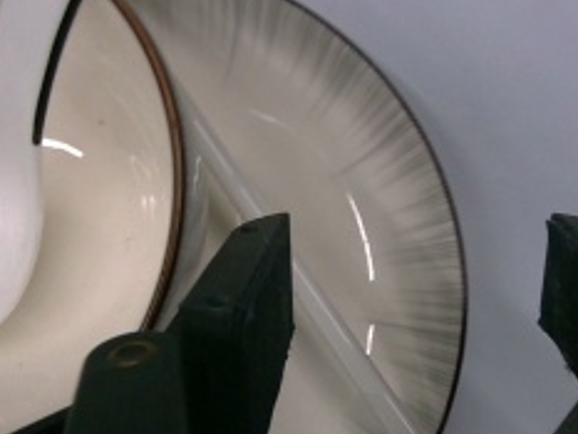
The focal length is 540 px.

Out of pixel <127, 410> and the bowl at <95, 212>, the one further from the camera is the bowl at <95, 212>.
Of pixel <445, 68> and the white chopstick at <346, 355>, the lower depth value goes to the white chopstick at <346, 355>.
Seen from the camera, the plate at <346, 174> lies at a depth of 16.0 centimeters.
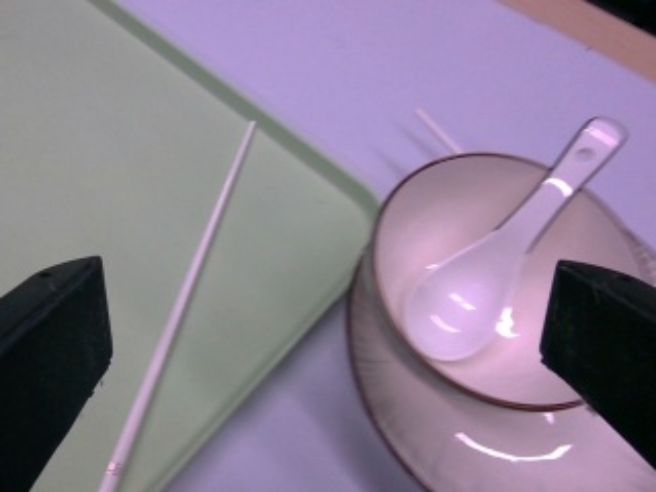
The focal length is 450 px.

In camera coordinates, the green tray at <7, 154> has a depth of 26.4 centimeters.
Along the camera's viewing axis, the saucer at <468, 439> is 20.6 centimeters out.
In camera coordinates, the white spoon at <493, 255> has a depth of 22.1 centimeters.
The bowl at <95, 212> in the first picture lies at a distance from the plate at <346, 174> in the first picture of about 7.0 centimeters.
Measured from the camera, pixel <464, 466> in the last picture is 19.8 centimeters away.
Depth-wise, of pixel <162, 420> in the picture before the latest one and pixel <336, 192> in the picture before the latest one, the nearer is pixel <162, 420> in the picture before the latest one.
